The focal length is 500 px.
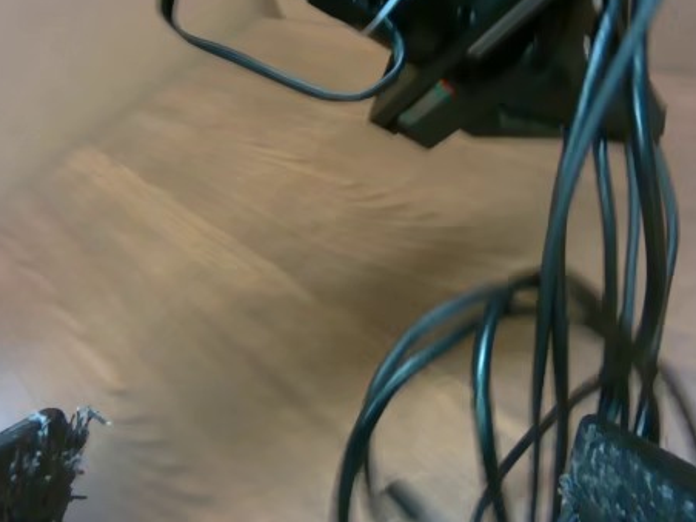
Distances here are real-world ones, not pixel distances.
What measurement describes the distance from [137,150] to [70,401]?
1.254ft

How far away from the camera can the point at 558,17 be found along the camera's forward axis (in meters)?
0.147

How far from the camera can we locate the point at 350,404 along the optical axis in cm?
35.0

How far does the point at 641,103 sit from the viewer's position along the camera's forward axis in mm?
174

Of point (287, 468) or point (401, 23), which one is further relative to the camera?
point (287, 468)

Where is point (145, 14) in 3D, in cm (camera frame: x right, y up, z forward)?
(-31.2, 38.0, 75.1)

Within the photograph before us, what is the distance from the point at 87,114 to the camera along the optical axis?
746 millimetres

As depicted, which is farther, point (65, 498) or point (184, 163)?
point (184, 163)

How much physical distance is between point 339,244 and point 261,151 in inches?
7.98

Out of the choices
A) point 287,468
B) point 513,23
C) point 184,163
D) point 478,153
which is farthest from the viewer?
point 184,163

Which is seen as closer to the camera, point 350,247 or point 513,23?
point 513,23

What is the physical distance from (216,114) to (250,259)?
30.4 cm

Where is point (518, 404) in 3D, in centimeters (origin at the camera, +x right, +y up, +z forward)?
(10.7, -9.0, 31.7)

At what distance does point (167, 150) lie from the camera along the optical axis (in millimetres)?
660

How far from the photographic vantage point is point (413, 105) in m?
0.184

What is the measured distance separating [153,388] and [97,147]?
0.474 m

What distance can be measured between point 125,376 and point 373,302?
223 millimetres

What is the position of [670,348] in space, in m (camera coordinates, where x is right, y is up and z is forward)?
(0.199, -0.054, 0.314)

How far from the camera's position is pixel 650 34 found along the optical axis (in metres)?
0.467

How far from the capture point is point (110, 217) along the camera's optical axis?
1.944 feet

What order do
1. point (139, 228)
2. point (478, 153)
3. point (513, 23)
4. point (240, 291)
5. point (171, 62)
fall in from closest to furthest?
point (513, 23) → point (240, 291) → point (478, 153) → point (139, 228) → point (171, 62)

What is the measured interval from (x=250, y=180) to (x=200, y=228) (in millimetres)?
79

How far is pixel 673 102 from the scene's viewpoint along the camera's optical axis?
0.450 metres
